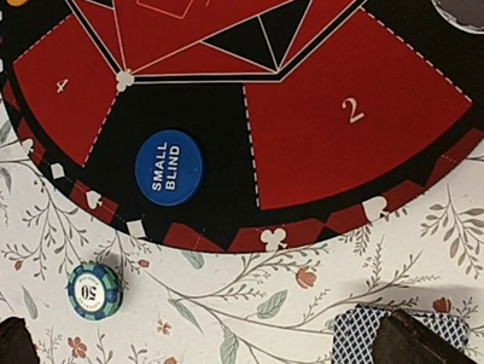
Operator: Coming at the triangle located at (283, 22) from the same side as the blue round button located at (169, 161): is that the right or left in the camera image?
Robot: left
Operator: Nudge the triangle a little rightward in the picture: are the blue round button located at (169, 161) and the triangle then closer together or further apart?
Robot: further apart
Operator: If you slide a sheet of paper down over the printed photo from its top edge, which of the blue round button located at (169, 161) or the triangle gets hidden first?
Robot: the triangle
